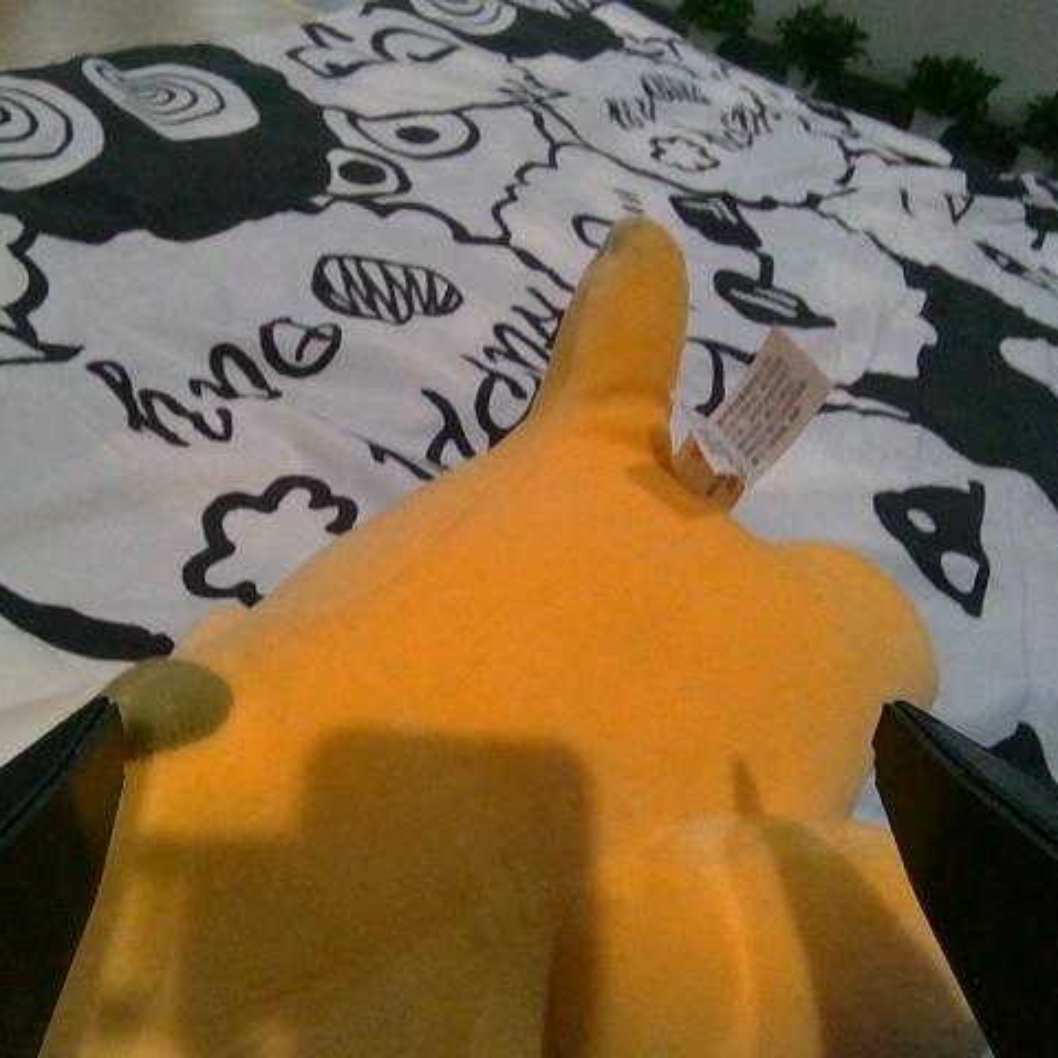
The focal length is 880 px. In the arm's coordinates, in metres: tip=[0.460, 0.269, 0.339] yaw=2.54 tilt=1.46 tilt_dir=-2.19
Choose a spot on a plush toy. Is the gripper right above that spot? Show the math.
Plush toy: at (512, 787)
Spot straight below the gripper: (429, 902)
Gap right in the picture ≈ 0.012 m
Gap up in the picture ≈ 0.018 m
Picture right, in the arm's axes = (cos(yaw), sin(yaw)) = (cos(2.54), sin(2.54)) = (-0.824, 0.566)
Picture up, in the arm's axes = (-sin(yaw), cos(yaw)) = (-0.566, -0.824)
Move = gap right × picture right + gap up × picture up = 0.012 × (-0.824, 0.566) + 0.018 × (-0.566, -0.824) = (-0.020, -0.008) m
New position = tip + move = (0.460, 0.269) + (-0.020, -0.008) = (0.440, 0.261) m
Length of the move = √((-0.020)² + (-0.008)²) = 0.022 m
Lined up (within 0.02 m)? 0.022 ≥ 0.02, so no
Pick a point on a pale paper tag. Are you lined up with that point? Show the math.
Pale paper tag: at (726, 452)
Spot straight below the gripper: (429, 902)
Gap right in the picture ≈ 0.062 m
Gap up in the picture ≈ 0.102 m
Picture right, in the arm's axes = (cos(yaw), sin(yaw)) = (cos(2.54), sin(2.54)) = (-0.824, 0.566)
Picture up, in the arm's axes = (-sin(yaw), cos(yaw)) = (-0.566, -0.824)
Move = gap right × picture right + gap up × picture up = 0.062 × (-0.824, 0.566) + 0.102 × (-0.566, -0.824) = (-0.109, -0.049) m
New position = tip + move = (0.460, 0.269) + (-0.109, -0.049) = (0.351, 0.220) m
Length of the move = √((-0.109)² + (-0.049)²) = 0.120 m
Lined up (within 0.02 m)? 0.120 ≥ 0.02, so no
